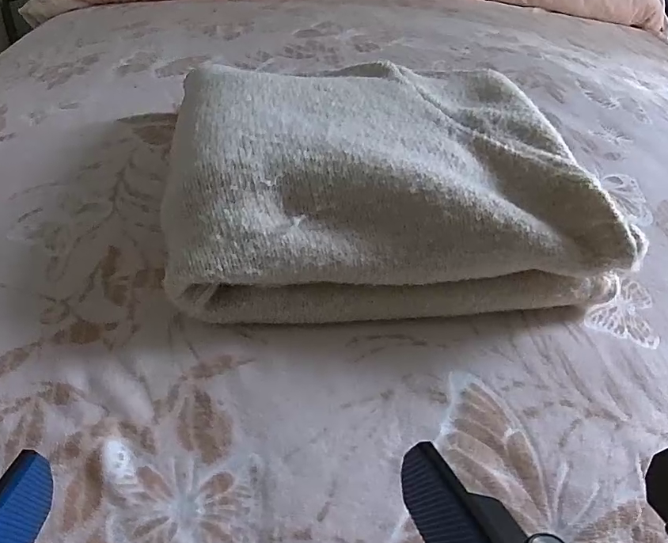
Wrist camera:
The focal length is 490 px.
Can the camera see the beige knitted sweater right now?
yes

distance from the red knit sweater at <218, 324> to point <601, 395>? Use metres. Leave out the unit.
not visible

Can you tell how far point <532, 449> is from the camera? Use metres. Leave out the unit.
0.198

Checking: how far is point <205, 196> from my camera right now? Use metres. Leave out the unit.
0.215

Out of point <50, 96> and the pink butterfly-patterned bedspread at <147, 402>, which one is the farther away?
point <50, 96>

